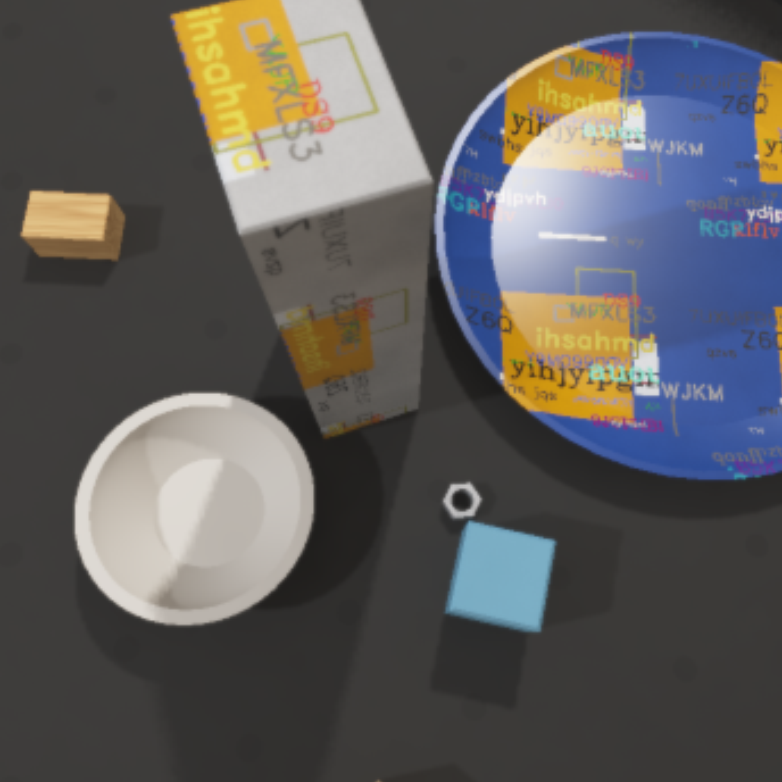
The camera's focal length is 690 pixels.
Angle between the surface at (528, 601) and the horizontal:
1 degree
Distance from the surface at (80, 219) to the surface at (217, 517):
13.5cm
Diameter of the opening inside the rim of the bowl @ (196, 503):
7.4cm
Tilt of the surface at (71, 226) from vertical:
88 degrees
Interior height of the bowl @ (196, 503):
1.8cm
